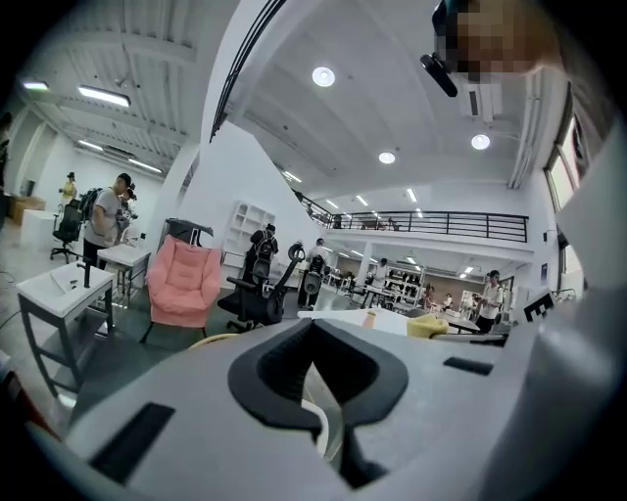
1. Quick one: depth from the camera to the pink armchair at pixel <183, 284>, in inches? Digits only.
45.2
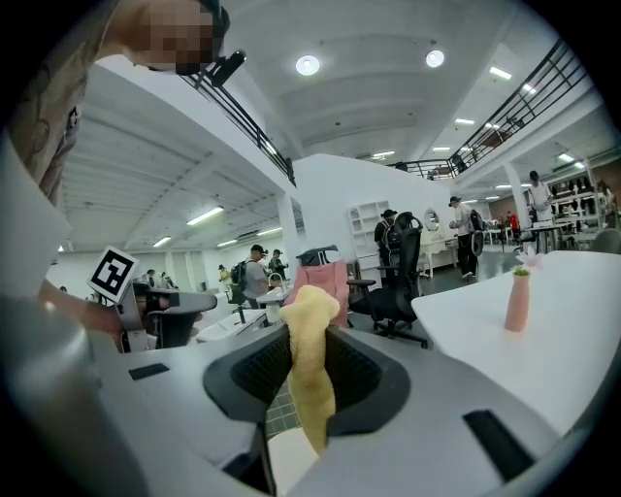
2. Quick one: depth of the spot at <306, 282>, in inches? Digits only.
70.3
